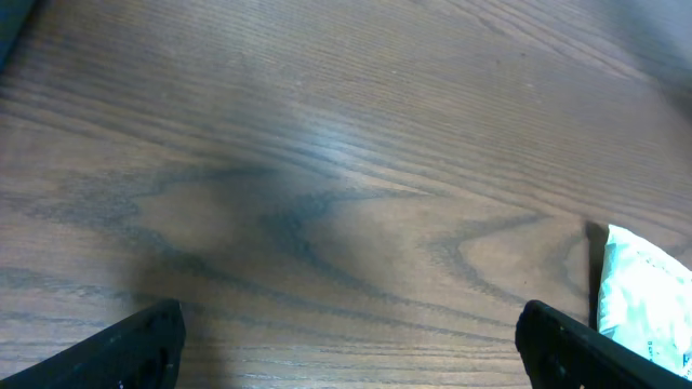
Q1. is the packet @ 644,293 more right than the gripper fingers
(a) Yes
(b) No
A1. a

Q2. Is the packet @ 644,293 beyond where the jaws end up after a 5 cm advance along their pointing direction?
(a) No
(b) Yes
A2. b

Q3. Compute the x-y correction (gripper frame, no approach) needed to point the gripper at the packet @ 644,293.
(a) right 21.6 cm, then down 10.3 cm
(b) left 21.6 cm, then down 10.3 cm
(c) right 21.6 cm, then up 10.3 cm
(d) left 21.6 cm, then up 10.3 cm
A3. a

